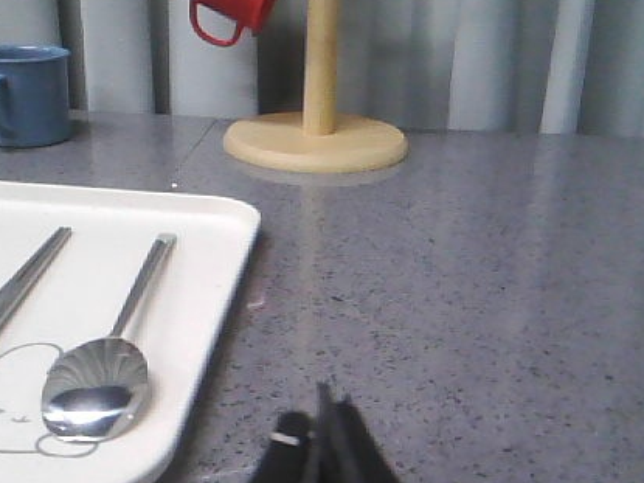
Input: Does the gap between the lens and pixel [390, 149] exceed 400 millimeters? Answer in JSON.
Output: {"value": true}
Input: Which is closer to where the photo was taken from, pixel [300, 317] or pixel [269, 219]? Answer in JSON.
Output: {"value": "pixel [300, 317]"}
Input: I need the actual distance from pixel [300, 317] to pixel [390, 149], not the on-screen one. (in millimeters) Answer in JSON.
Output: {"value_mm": 270}
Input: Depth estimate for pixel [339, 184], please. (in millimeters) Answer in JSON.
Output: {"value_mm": 540}
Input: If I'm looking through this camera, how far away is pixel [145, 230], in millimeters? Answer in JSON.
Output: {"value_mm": 437}
